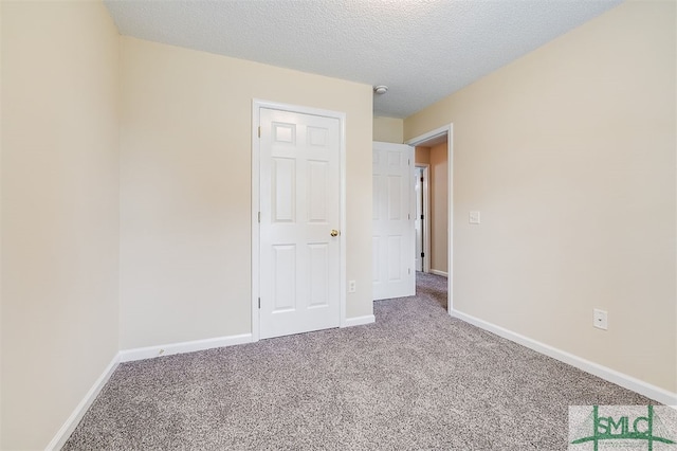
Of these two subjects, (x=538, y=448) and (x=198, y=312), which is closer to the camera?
(x=538, y=448)

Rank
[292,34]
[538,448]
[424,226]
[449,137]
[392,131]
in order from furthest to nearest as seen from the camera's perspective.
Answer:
[424,226] → [392,131] → [449,137] → [292,34] → [538,448]

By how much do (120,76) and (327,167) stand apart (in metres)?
1.68

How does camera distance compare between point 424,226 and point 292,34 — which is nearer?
point 292,34

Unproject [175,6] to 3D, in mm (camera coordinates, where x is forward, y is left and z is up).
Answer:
(1746, 1016, 1358)

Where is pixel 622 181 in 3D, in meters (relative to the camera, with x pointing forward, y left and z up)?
(1.72, -1.74, 0.27)

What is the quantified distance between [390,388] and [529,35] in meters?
2.60

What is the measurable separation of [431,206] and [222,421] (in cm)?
468

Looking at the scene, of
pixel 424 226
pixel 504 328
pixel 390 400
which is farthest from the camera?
pixel 424 226

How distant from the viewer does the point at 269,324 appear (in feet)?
7.99

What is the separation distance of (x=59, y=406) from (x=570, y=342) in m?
3.00

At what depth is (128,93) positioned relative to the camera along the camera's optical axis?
2043 millimetres

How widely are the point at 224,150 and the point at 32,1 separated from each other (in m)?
1.25

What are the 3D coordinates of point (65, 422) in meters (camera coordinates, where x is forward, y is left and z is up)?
(1.31, 1.27, -0.92)

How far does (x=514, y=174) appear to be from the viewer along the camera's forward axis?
2385 millimetres

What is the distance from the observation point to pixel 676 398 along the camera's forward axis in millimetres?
1503

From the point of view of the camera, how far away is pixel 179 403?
155cm

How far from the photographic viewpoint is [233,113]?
7.58 feet

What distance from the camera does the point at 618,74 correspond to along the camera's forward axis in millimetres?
1742

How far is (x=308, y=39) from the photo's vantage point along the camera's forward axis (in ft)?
6.79

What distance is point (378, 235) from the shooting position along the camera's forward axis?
3605 millimetres

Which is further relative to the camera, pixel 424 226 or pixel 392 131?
pixel 424 226

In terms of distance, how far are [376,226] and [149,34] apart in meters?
2.79
